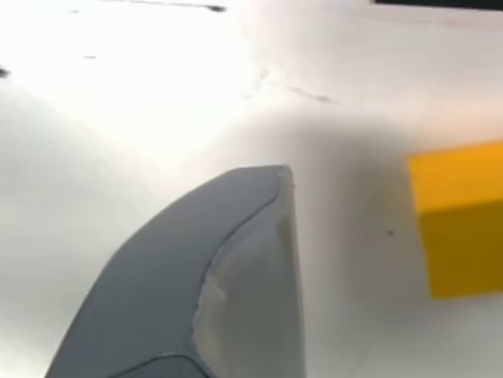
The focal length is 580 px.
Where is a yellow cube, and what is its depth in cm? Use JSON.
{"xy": [477, 193], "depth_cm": 18.8}
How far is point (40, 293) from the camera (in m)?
0.28
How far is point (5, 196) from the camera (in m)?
0.25
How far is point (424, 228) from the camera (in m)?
0.19
